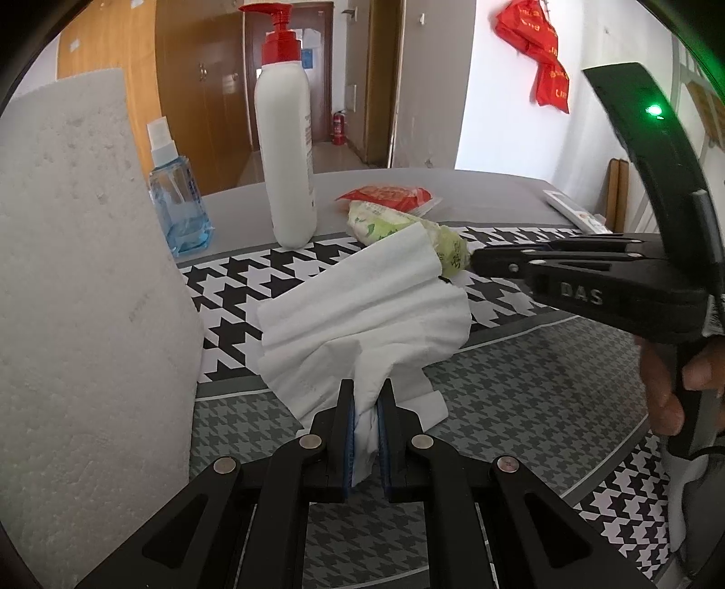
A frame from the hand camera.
What's the camera depth reading for the white tissue sheet @ (363, 313)? In cm, please. -> Around 14.9 centimeters.
If I'm looking through this camera, how far away is the green tissue pack @ (408, 227)? In cm, please. -> Around 16.3 centimeters.
Check which of the point at (148, 350) and the point at (345, 308) is farther from the camera. -> The point at (345, 308).
What's the distance from my viewpoint to the houndstooth tablecloth @ (499, 399)? In cm, please. -> Around 13.5 centimeters.
